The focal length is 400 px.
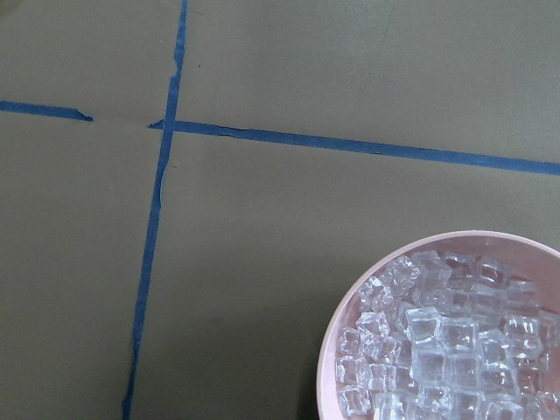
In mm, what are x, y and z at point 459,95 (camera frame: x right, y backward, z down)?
(158, -357, -100)

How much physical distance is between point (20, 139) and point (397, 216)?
0.36 m

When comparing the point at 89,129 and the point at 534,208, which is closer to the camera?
the point at 534,208

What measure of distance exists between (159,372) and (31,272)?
0.15 m

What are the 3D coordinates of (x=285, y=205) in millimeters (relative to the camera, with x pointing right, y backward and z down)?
(4, -366, -3)

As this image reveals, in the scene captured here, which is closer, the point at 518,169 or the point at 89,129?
the point at 518,169

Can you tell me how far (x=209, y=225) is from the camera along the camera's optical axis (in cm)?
37.0

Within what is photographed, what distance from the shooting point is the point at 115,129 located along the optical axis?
0.38m

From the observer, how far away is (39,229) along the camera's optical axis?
38.4 centimetres

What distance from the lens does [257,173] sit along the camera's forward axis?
0.37 metres

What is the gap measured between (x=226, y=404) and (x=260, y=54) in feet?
1.05

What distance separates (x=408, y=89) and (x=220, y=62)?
173 mm

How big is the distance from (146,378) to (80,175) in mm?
199

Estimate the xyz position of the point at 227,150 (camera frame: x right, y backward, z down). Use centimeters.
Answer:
(-5.0, -37.2, -5.4)

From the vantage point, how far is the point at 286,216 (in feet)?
1.20

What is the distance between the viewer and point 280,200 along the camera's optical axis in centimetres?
36.6

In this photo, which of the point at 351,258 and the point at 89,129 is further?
the point at 89,129

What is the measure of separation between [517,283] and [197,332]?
0.27 metres

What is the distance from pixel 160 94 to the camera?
379mm

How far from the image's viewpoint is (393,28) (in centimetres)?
36.4

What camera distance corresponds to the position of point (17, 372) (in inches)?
14.98
